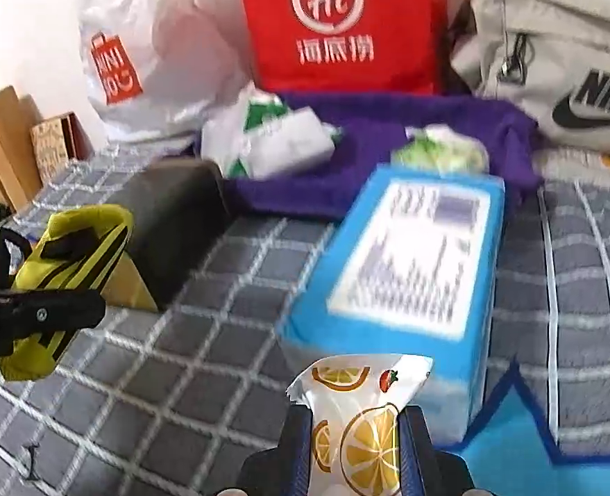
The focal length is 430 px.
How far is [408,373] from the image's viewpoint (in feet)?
0.407

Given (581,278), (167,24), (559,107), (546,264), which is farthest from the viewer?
(167,24)

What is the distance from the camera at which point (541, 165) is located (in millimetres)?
376

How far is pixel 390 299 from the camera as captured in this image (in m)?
0.192

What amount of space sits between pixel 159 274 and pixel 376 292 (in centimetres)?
16.7

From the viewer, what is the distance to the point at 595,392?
179mm

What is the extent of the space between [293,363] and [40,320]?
11.9cm

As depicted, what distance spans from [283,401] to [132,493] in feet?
0.334

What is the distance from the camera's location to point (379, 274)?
8.11 inches

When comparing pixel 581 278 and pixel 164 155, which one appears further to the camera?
pixel 164 155

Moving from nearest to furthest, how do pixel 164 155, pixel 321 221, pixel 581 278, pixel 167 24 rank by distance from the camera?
1. pixel 581 278
2. pixel 321 221
3. pixel 167 24
4. pixel 164 155

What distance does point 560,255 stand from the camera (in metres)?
0.267

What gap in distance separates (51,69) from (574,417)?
3.491ft

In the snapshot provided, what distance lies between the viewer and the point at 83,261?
0.692 ft

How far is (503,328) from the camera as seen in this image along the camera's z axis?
0.233 m

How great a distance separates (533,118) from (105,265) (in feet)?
1.301

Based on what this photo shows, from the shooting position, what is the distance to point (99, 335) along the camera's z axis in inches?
11.45

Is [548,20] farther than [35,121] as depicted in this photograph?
No

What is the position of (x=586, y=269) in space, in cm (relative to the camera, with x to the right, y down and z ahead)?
(18.9, 0.9, 24.5)

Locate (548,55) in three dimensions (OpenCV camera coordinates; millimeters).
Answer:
(243, -212, 363)

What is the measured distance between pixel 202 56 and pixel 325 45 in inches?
6.18

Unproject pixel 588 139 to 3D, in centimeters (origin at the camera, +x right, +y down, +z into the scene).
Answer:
(29.8, -12.9, 37.8)
